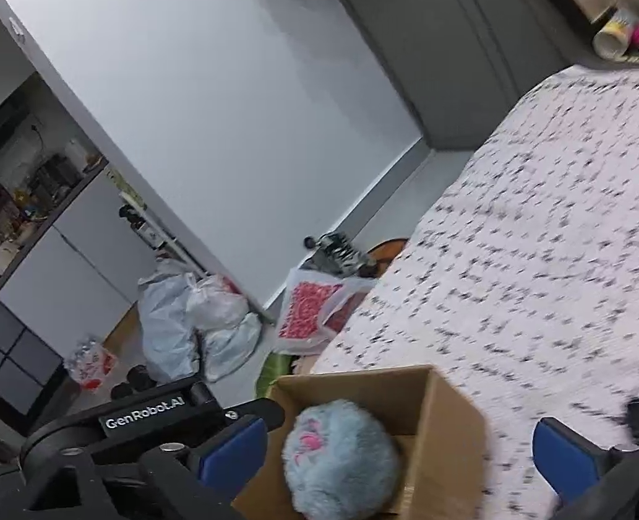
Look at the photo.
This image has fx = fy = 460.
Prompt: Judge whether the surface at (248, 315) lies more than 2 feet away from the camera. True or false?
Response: True

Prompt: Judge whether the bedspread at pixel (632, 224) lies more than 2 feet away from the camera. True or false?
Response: False

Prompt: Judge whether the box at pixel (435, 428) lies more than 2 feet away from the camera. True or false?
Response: False

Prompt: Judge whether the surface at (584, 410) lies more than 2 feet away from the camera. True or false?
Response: False

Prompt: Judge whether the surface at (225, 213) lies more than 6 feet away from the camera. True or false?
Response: False

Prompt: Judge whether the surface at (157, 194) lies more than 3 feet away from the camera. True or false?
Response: True

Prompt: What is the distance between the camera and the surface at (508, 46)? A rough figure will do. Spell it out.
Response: Four feet

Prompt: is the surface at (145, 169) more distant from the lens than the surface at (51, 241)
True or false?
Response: False

